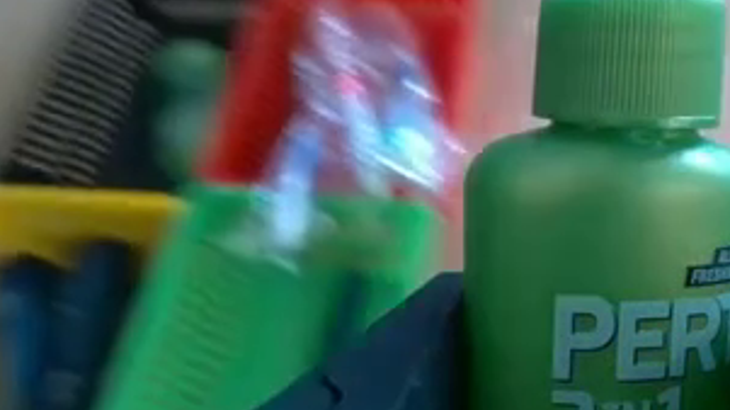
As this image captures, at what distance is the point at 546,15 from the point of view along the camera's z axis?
0.285 ft

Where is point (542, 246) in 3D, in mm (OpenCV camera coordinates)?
(19, 4, 83)

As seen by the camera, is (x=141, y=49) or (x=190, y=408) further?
(x=141, y=49)

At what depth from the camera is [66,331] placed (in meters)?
0.383

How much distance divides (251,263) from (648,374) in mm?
324

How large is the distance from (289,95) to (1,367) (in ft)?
0.591

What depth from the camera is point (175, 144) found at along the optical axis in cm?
43.4

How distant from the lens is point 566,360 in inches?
3.27

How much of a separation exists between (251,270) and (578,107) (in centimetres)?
32.2

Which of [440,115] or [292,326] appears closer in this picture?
[440,115]

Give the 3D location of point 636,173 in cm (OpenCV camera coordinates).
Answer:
(2.9, -0.3, 7.9)

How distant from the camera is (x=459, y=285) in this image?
0.098 m

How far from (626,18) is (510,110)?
342 millimetres

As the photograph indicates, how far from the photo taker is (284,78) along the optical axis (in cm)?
43.3

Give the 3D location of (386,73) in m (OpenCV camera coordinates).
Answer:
(0.012, -0.064, 0.389)

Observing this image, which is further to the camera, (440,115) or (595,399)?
(440,115)

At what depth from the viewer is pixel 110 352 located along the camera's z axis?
1.263 ft

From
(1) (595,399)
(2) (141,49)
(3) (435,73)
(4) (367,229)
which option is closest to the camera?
(1) (595,399)

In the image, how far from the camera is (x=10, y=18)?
0.558 meters

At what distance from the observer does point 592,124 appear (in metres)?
0.084

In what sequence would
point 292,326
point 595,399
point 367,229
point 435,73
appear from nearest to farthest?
point 595,399
point 367,229
point 292,326
point 435,73

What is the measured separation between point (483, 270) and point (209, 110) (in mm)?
365
